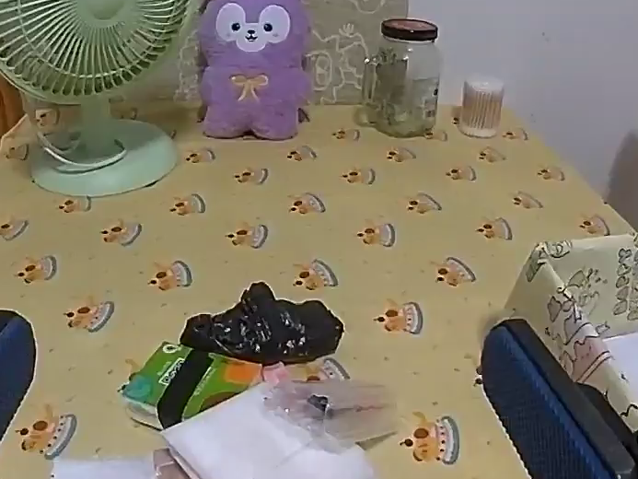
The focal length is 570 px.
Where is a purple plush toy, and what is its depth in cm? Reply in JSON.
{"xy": [252, 26], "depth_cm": 67.2}
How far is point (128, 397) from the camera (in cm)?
30.8
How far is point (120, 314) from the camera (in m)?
0.41
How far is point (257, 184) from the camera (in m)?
0.59
